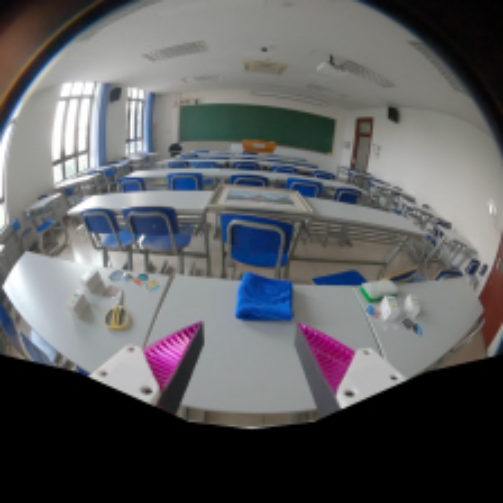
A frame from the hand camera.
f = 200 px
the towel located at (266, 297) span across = 14.9 cm
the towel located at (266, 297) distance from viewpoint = 52.5 cm
